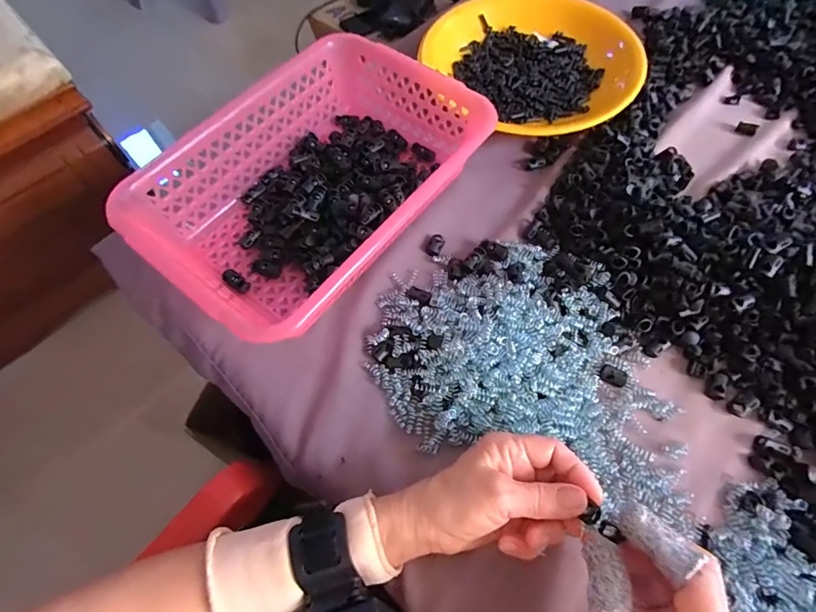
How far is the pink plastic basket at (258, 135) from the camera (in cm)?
40.8
